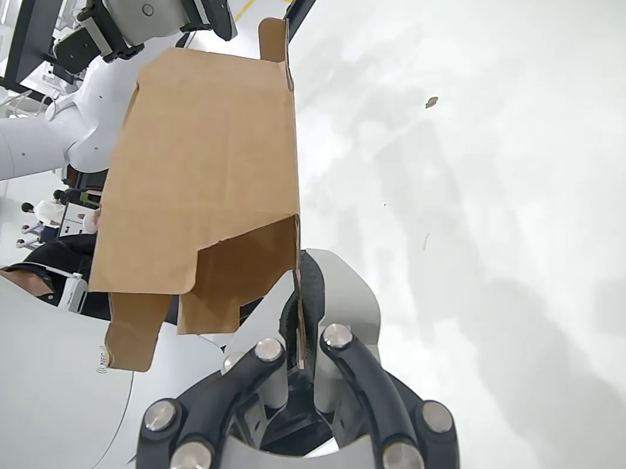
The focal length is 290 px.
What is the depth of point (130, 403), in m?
0.364
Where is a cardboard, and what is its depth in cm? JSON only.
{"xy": [201, 214], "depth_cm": 11.0}
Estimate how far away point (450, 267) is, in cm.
25.2
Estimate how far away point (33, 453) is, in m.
0.293
